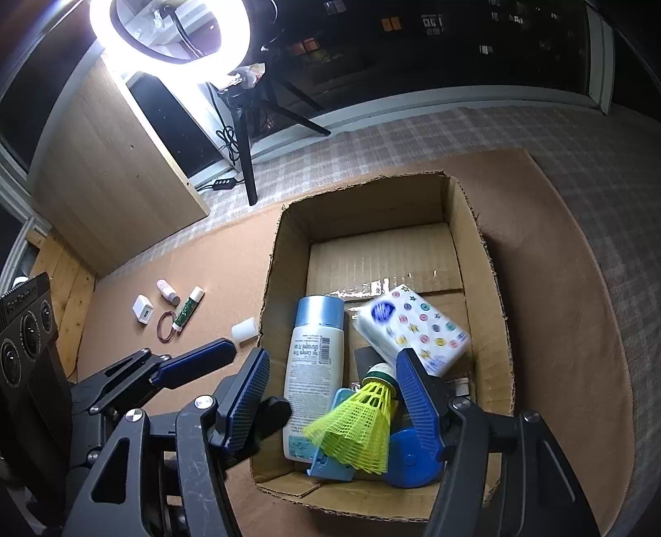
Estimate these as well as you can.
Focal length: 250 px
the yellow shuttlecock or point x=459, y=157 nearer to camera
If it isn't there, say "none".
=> The yellow shuttlecock.
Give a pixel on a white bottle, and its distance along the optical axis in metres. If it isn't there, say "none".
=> x=313, y=371, 0.192 m
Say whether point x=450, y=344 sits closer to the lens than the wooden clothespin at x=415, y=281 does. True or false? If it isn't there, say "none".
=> none
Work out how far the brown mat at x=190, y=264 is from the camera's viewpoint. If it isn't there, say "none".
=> About 0.379 m.
